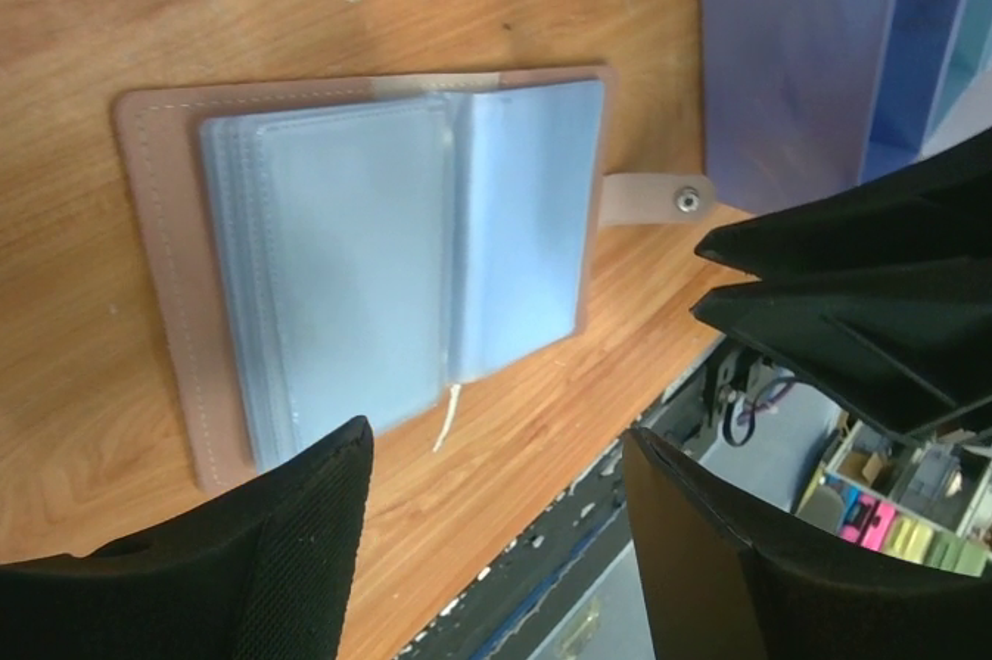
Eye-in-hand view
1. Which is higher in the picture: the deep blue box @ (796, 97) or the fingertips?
The deep blue box @ (796, 97)
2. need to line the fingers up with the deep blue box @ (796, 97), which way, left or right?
Right
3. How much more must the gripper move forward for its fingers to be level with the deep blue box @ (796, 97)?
155mm
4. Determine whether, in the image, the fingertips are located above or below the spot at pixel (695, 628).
Above
